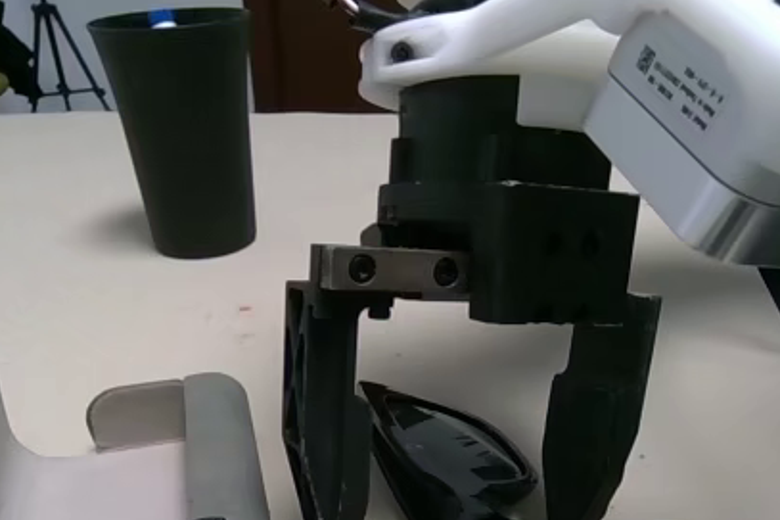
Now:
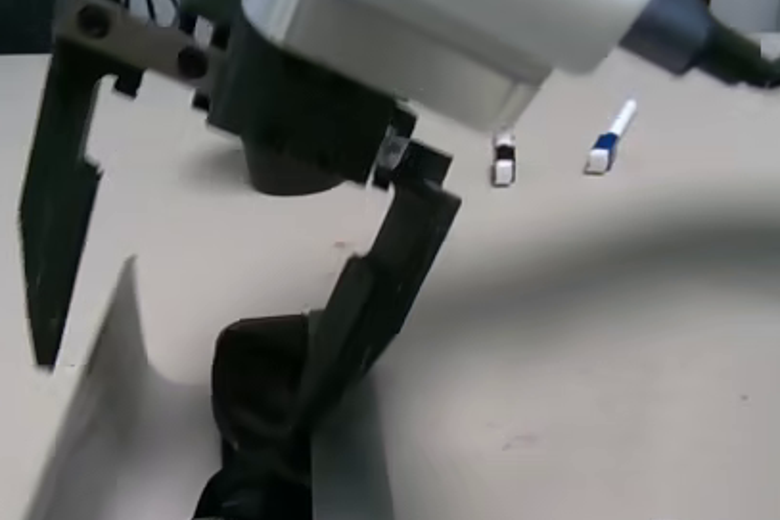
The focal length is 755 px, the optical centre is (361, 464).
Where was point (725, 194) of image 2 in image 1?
hidden
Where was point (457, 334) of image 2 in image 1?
hidden
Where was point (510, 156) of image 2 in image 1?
hidden
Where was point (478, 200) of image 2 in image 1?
hidden
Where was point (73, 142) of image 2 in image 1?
moved
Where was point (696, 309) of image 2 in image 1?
hidden
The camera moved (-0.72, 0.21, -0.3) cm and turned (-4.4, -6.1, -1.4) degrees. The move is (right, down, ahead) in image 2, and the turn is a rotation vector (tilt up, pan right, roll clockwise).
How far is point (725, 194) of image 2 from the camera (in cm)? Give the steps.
Match in image 1: hidden, so can't triangulate
Estimated depth: about 37.1 cm
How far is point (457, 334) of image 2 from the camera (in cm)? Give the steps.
Match in image 1: hidden, so can't triangulate
Estimated depth: about 29.7 cm
